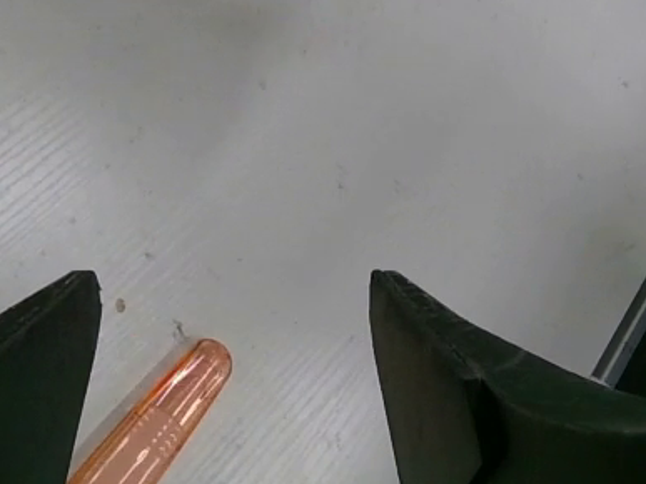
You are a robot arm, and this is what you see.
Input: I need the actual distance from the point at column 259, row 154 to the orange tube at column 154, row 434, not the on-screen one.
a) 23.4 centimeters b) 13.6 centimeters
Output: b
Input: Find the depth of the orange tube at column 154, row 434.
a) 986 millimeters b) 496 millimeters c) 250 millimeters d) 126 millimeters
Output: c
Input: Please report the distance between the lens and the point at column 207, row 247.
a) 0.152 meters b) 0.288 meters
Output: b
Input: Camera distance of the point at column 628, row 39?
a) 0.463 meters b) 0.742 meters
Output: a
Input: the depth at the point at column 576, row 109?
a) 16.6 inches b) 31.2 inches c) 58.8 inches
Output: a
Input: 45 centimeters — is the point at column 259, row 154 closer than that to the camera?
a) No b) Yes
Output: b
